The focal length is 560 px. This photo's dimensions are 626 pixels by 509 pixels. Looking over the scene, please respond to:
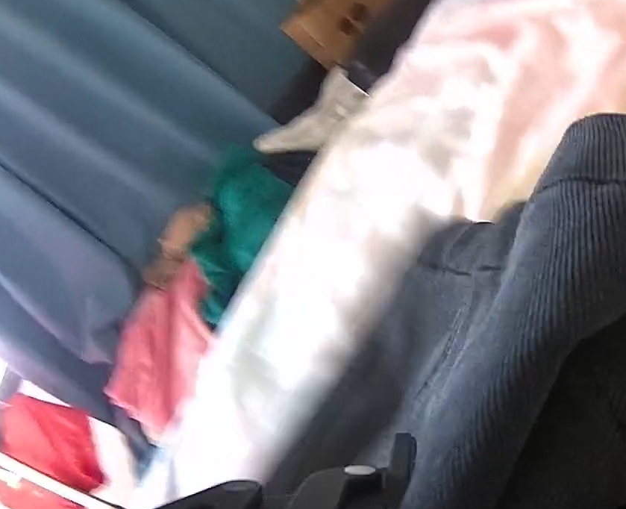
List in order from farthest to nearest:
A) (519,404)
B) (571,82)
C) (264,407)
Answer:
(264,407)
(571,82)
(519,404)

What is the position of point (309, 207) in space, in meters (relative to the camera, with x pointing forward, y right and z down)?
(0.543, -0.004, -0.045)

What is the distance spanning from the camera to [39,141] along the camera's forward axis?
1375mm

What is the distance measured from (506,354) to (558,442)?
0.015 metres

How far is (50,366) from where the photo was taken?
1339 mm

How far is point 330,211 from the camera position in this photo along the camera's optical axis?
49.1cm

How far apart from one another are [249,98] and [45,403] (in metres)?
0.958

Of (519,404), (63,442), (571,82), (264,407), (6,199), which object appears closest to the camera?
(519,404)

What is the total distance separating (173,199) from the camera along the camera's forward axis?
4.905 ft

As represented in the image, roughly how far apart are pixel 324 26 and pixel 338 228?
107.5 centimetres

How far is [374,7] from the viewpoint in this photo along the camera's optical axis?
137.0cm

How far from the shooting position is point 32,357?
1.324 m

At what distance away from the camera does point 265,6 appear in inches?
61.65

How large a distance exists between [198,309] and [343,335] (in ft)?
2.803

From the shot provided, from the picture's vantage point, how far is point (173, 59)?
145.1cm

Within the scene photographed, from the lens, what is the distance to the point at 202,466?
16.59 inches

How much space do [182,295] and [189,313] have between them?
70 millimetres

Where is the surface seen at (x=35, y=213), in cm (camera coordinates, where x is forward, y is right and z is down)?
(136.2, -75.1, -12.4)

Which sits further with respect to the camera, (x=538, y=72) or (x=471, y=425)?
(x=538, y=72)

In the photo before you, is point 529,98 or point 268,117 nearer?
point 529,98

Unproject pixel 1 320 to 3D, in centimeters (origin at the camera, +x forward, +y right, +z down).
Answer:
(131.4, -84.2, 14.7)

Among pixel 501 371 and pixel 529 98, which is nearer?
pixel 501 371

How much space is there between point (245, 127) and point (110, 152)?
38.1 cm
